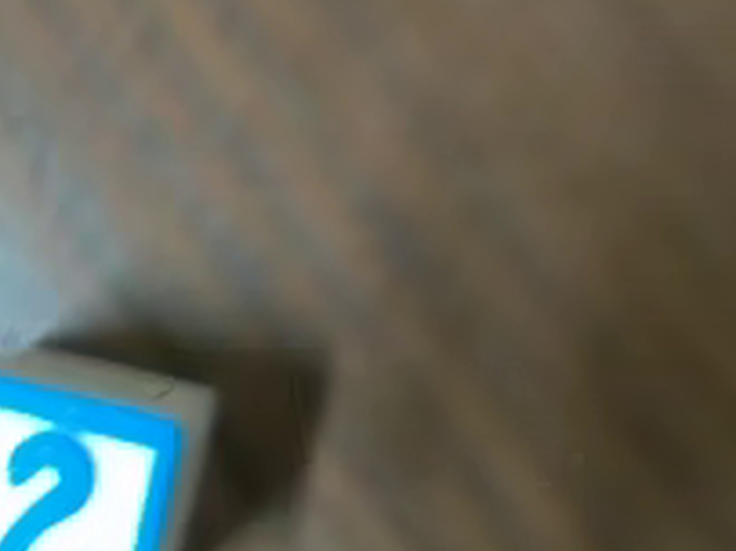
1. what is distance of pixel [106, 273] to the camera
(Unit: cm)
17 cm
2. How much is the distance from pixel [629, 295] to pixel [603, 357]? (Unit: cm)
1 cm
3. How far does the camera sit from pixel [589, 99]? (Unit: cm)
17 cm
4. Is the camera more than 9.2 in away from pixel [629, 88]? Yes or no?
No
